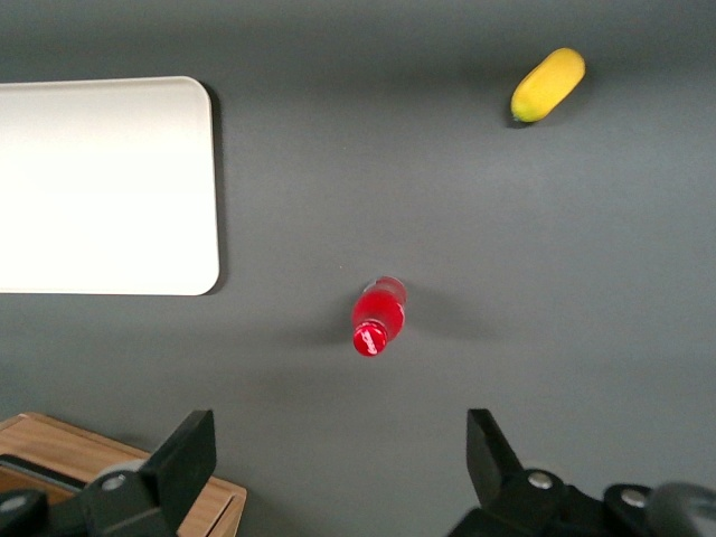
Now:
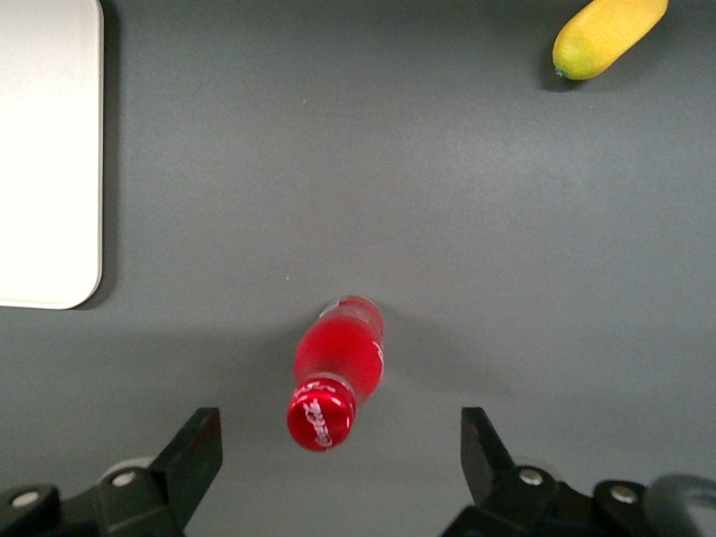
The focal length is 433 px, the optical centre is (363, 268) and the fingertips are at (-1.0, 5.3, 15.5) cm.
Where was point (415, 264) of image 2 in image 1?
[426, 253]
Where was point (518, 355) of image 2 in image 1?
[502, 311]
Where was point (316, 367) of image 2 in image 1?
[365, 316]
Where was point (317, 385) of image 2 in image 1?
[367, 324]
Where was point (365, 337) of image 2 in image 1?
[392, 301]
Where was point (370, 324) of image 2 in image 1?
[396, 294]
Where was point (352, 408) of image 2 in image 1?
[386, 335]
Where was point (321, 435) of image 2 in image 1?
[371, 348]
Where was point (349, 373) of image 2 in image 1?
[384, 320]
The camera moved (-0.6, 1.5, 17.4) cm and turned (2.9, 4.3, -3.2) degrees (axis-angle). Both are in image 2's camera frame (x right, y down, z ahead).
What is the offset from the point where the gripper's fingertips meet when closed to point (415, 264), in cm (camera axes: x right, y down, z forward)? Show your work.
Match in image 1: (426, 253)
Lens distortion: small
With the camera's turn undone = (426, 253) rotated by (-2.9, -4.3, 3.2) degrees = (393, 278)
Disparity in x = 393 - 415 = -22 px
Pixels from centre = 393 - 363 = 30 px
Depth = (focal length × move right - pixels from centre × move ahead) / disparity = (433 × (-0.6) - 30 × 17.4) / (-22) = (-259.8 - 522) / (-22) = -781.8 / (-22) = 35.5 cm
Right of the camera = (x - centre x) × depth / focal length = (415 - 363) × 35.5 / 433 = 4.3 cm
Down from the camera = (y - centre y) × depth / focal length = (264 - 268) × 35.5 / 433 = -0.3 cm
From the fingertips = (right, down, depth) - fingertips = (4.3, -0.3, 35.5) - (-1.0, 5.3, 15.5) = (5.3, -5.6, 20.0) cm
If I closed now, would that point be between the fingertips? no
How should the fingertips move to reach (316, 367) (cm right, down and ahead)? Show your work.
Match in image 1: (365, 316)
Lens distortion: small
With the camera's turn undone = (365, 316) rotated by (-2.9, -4.3, 3.2) degrees = (329, 338)
Disparity in y = 338 - 367 = -29 px
Pixels from centre = 338 - 268 = 70 px
Depth = (focal length × move down - pixels from centre × move ahead) / disparity = (433 × 1.5 - 70 × 17.4) / (-29) = (649.5 - 1218) / (-29) = -568.5 / (-29) = 19.6 cm
Right of the camera = (x - centre x) × depth / focal length = (316 - 363) × 19.6 / 433 = -2.1 cm
Down from the camera = (y - centre y) × depth / focal length = (367 - 268) × 19.6 / 433 = 4.5 cm
From the fingertips = (right, down, depth) - fingertips = (-2.1, 4.5, 19.6) - (-1.0, 5.3, 15.5) = (-1.1, -0.8, 4.1) cm
If I closed now, would that point be between the fingertips? no
